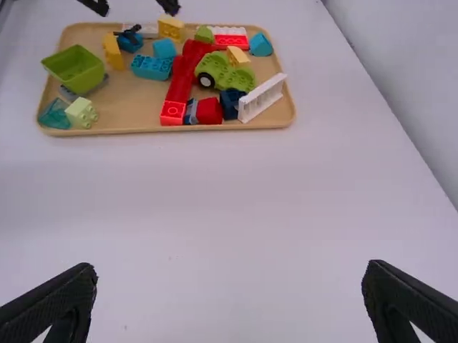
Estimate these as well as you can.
(1) How far is it, along the gripper's heading, from the fingertips to the blue brick? In m, please.
Solution: 0.407
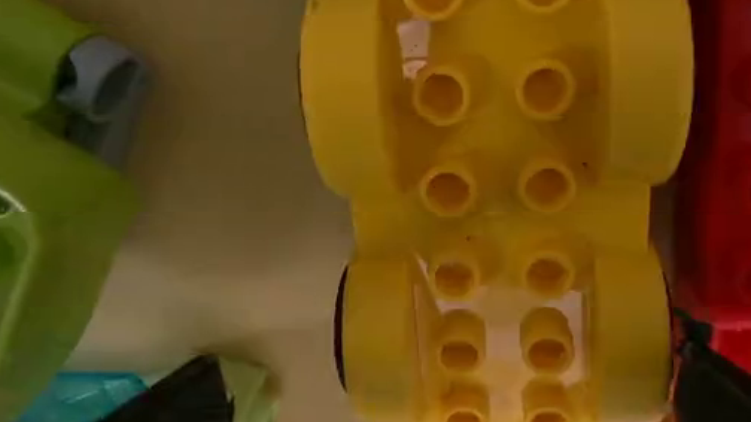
(2) How far is it, along the gripper's heading, from the fingertips to the teal block? In m, please.
Solution: 0.031
